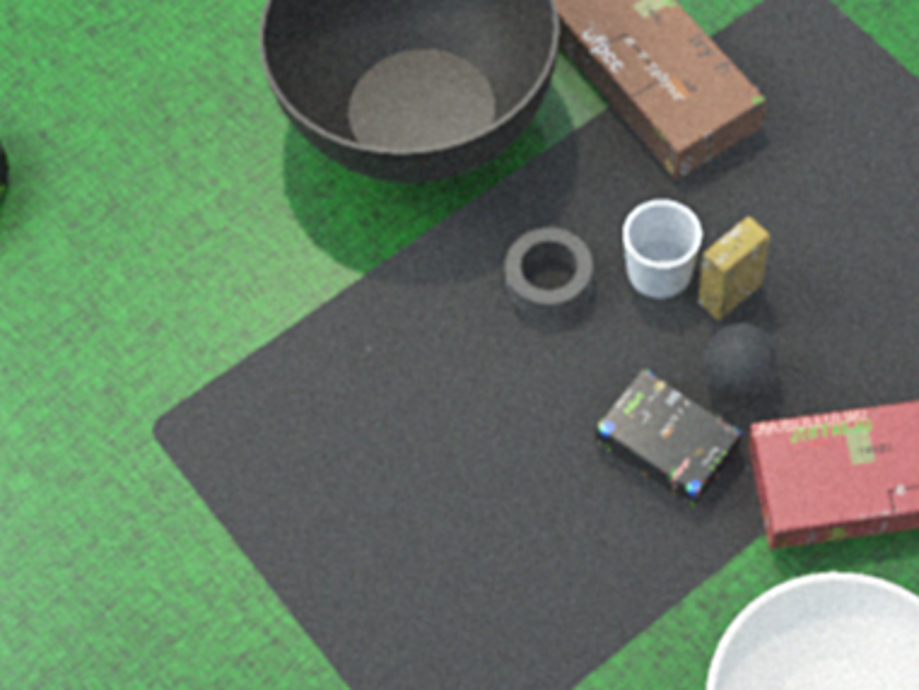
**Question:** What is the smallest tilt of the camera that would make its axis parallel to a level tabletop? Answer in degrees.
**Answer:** 63

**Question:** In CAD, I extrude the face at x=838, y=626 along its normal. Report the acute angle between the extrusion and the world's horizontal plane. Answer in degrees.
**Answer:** 57

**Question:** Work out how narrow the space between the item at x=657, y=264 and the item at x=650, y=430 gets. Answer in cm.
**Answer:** 5

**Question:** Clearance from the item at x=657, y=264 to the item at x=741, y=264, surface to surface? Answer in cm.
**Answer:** 1

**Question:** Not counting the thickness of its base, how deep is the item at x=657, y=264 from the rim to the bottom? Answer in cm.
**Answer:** 4

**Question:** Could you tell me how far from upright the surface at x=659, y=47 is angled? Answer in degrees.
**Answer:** 90

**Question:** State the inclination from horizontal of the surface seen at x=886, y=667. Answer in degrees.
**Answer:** 25

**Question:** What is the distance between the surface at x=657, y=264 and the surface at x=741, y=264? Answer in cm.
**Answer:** 5

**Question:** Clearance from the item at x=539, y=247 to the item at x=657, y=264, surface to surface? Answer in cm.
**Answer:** 2

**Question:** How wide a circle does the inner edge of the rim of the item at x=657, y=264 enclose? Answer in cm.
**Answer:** 4

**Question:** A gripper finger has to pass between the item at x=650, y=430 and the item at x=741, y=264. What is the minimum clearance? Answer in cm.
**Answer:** 6

